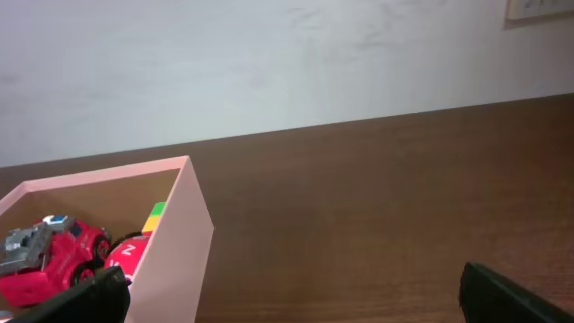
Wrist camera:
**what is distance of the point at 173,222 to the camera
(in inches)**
10.7 inches.

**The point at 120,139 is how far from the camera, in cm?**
64.2 centimetres.

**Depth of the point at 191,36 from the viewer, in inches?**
21.6 inches.

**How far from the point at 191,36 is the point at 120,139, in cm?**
25.5 centimetres.

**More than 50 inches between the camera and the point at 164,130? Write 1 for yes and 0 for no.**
0

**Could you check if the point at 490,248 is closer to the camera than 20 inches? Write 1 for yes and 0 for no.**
1

